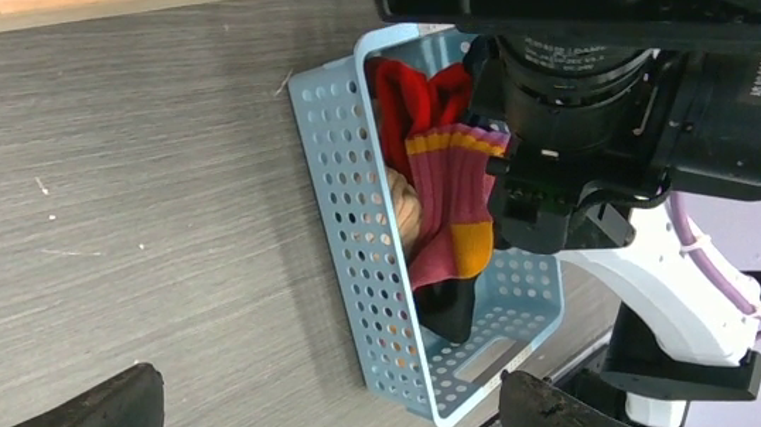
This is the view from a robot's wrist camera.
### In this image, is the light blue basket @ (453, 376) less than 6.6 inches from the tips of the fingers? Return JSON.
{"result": false}

